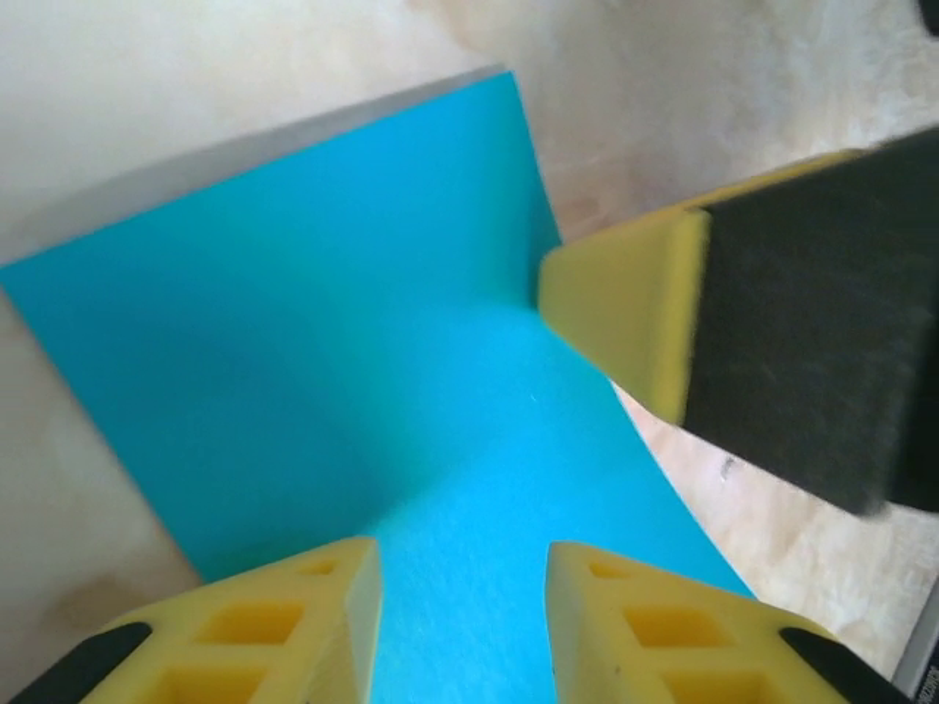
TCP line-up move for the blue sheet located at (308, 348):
Left by 0.025 metres and up by 0.033 metres.
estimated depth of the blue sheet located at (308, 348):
0.091 metres.
